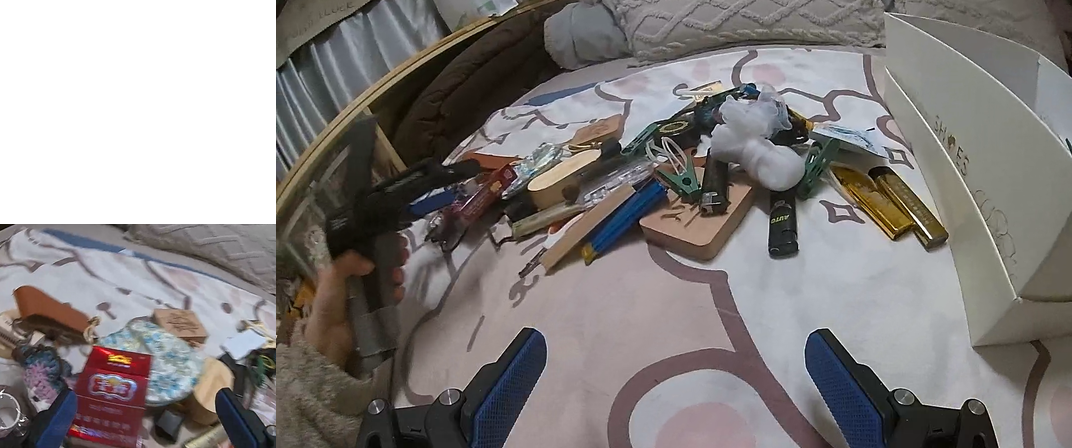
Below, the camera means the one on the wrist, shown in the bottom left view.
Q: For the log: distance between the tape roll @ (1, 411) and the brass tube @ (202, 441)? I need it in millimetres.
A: 168 mm.
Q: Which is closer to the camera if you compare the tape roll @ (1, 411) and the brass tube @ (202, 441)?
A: The tape roll.
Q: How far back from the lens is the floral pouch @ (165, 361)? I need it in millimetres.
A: 197 mm.
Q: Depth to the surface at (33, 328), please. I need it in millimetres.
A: 160 mm.
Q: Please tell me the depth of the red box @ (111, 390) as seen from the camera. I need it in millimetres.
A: 137 mm.
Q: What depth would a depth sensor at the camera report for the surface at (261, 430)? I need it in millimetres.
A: 65 mm.
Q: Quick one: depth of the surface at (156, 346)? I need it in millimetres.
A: 212 mm.
